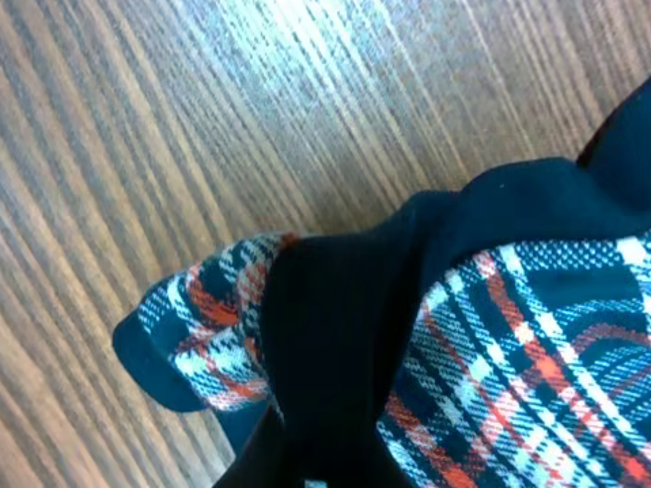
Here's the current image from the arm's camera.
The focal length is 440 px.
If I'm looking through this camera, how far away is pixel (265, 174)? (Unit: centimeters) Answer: 11.0 cm
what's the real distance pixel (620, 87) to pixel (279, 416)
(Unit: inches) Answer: 4.2 in
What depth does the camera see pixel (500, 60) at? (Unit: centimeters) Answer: 10.2 cm
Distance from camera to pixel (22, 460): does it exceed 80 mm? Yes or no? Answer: Yes
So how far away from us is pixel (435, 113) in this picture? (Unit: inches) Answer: 4.2 in
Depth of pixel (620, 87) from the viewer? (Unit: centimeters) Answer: 10.3 cm
